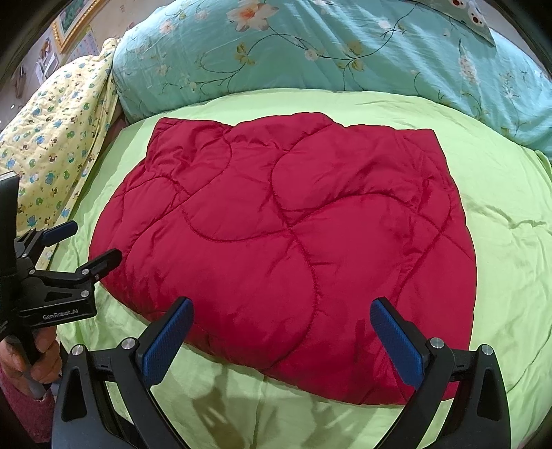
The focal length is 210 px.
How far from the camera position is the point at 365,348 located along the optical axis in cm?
12.4

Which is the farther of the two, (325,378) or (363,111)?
(363,111)

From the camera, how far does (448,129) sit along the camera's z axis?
0.30 metres

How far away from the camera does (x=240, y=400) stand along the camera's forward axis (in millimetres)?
180

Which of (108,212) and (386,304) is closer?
(386,304)

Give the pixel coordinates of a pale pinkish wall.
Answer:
[114, 17]

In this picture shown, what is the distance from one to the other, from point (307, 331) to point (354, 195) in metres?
0.12

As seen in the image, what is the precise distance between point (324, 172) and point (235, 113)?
35.9 centimetres

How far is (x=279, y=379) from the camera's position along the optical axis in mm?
147

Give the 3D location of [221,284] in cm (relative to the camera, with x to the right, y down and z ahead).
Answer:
(-4.5, 3.7, 15.7)

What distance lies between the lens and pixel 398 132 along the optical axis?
0.694ft

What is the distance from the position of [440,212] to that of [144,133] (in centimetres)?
73.7

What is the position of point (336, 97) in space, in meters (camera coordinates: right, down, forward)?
(0.129, -0.316, 0.400)

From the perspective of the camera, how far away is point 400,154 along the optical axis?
0.627 feet

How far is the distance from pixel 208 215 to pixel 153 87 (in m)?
0.61

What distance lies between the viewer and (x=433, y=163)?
188 mm

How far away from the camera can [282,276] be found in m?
0.15
